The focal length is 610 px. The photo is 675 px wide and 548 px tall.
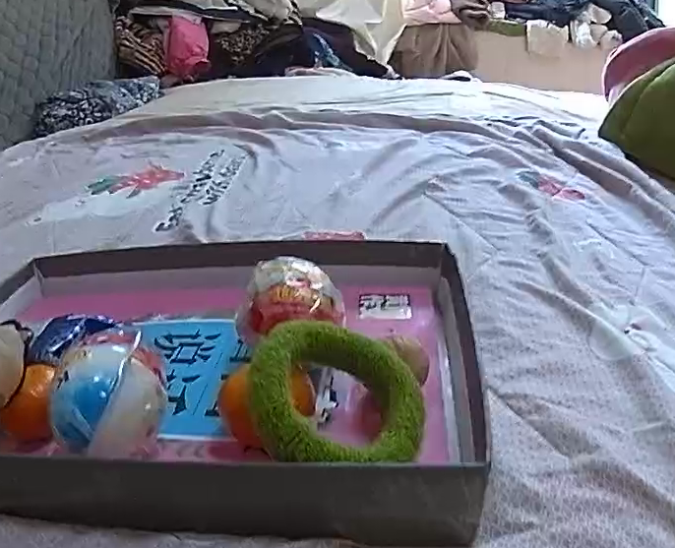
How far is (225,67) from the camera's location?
187.4 cm

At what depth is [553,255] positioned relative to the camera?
0.437 m

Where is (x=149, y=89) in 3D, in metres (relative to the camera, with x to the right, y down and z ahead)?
(-0.488, -0.518, 1.519)

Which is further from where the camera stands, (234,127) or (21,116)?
(21,116)

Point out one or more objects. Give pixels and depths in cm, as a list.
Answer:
- bed (596, 365): 30.4 cm
- shallow grey tray (173, 488): 19.5 cm

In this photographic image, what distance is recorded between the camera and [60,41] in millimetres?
1403

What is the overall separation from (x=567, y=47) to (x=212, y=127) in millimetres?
2249

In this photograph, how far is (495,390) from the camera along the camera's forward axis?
0.940 feet

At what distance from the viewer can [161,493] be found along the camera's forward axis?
19.6cm

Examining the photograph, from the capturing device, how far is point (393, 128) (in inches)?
33.86

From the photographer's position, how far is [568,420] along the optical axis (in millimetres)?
254

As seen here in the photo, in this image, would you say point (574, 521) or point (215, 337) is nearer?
point (574, 521)

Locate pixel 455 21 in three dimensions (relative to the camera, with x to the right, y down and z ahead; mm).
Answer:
(510, -1181, 2559)

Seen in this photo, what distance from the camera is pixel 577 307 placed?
0.357 m

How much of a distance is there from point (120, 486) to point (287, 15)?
2120 mm

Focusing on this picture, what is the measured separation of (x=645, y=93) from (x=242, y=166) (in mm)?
521

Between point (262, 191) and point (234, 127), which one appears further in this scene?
point (234, 127)

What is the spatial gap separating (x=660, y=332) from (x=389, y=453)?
22.5 centimetres
